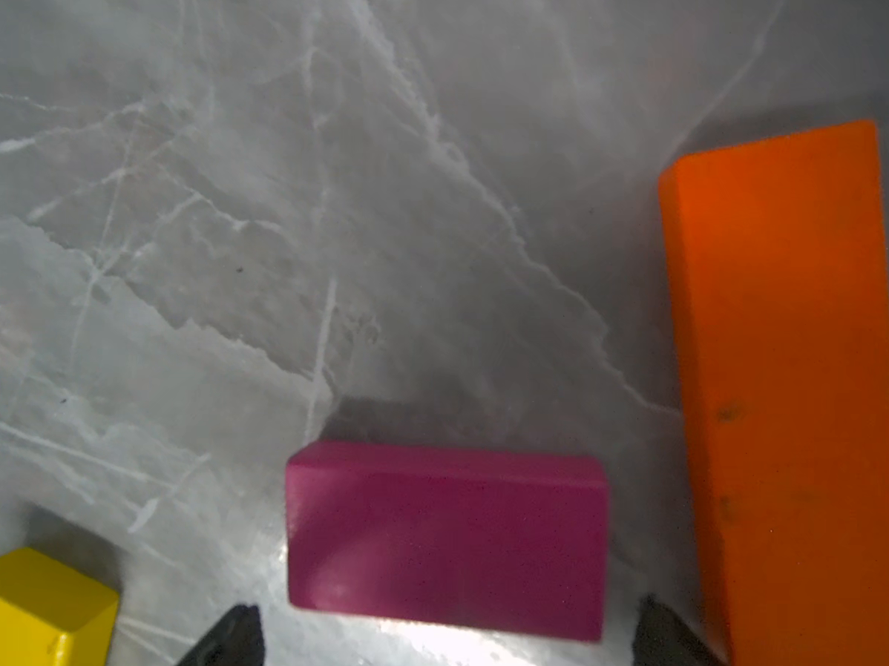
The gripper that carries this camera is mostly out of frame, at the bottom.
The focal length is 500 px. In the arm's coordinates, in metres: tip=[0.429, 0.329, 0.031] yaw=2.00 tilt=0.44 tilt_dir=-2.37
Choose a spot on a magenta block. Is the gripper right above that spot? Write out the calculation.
Magenta block: pixel (444, 539)
Spot straight below the gripper: (430, 635)
Gap right in the image ≈ 0.003 m
Gap up in the image ≈ 0.018 m
Image right, in the arm's axes = (cos(yaw), sin(yaw)) = (cos(2.00), sin(2.00)) = (-0.416, 0.909)
Image up, in the arm's axes = (-sin(yaw), cos(yaw)) = (-0.909, -0.416)
Move = gap right × image right + gap up × image up = 0.003 × (-0.416, 0.909) + 0.018 × (-0.909, -0.416) = (-0.018, -0.005) m
Goal = tip + move = (0.429, 0.329) + (-0.018, -0.005) = (0.411, 0.324) m
Length of the move = √((-0.018)² + (-0.005)²) = 0.019 m
Lined up (within 0.02 m)? 0.019 < 0.02, so yes
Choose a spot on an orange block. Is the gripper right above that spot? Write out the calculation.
Orange block: pixel (789, 409)
Spot straight below the gripper: (430, 635)
Gap right in the image ≈ 0.060 m
Gap up in the image ≈ 0.043 m
Image right, in the arm's axes = (cos(yaw), sin(yaw)) = (cos(2.00), sin(2.00)) = (-0.416, 0.909)
Image up, in the arm's axes = (-sin(yaw), cos(yaw)) = (-0.909, -0.416)
Move = gap right × image right + gap up × image up = 0.060 × (-0.416, 0.909) + 0.043 × (-0.909, -0.416) = (-0.064, 0.037) m
Goal = tip + move = (0.429, 0.329) + (-0.064, 0.037) = (0.365, 0.366) m
Length of the move = √((-0.064)² + 0.037²) = 0.074 m
Lined up (within 0.02 m)? 0.074 ≥ 0.02, so no
